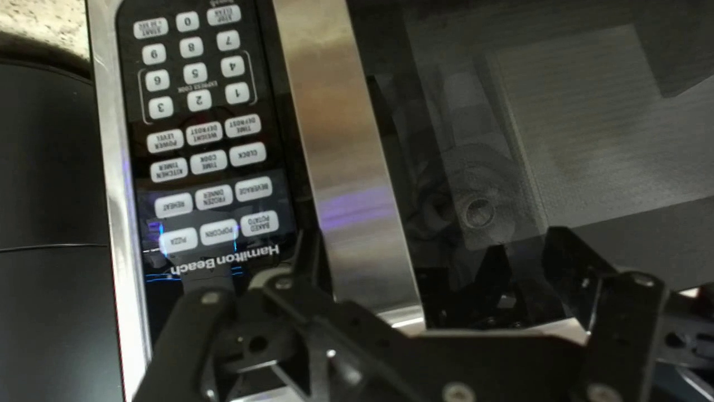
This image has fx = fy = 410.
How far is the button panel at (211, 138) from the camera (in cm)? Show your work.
True size ≈ 7.3 cm
Endpoints: (130, 147), (280, 131)
Size in the image = √((280 − 130)² + (147 − 131)²) = 151 px
Depth = focal length × true size ÷ size in the image = 410 × 7.3 ÷ 151 = 19.8 cm
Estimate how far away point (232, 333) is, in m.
0.106
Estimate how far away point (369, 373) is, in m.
0.079
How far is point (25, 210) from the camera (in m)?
0.279
